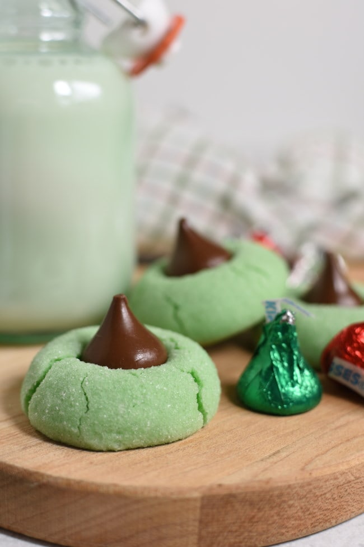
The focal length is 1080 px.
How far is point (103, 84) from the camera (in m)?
0.338
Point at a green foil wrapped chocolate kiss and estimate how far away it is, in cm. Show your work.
Pixel: (279, 372)
Endpoints: (278, 314), (280, 415)
Size in pixels = sqrt((280 - 278)**2 + (415 - 314)**2) = 101 px
True size ~ 2.8 cm
Distance from the camera = focal length * true size / size in pixels = 1080 * 2.8 / 101 = 29.9 cm
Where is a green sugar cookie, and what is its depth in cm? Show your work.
Pixel: (120, 394)
Endpoints: (21, 396), (219, 392)
Size in pixels = sqrt((219 - 21)**2 + (396 - 392)**2) = 198 px
True size ~ 5.1 cm
Distance from the camera = focal length * true size / size in pixels = 1080 * 5.1 / 198 = 27.8 cm
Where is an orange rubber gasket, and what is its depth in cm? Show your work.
Pixel: (159, 46)
Endpoints: (133, 76), (184, 18)
Size in pixels = sqrt((184 - 133)**2 + (76 - 18)**2) = 77 px
True size ~ 2.5 cm
Distance from the camera = focal length * true size / size in pixels = 1080 * 2.5 / 77 = 35.1 cm
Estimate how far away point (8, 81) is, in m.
0.323
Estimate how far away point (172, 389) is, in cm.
28.0
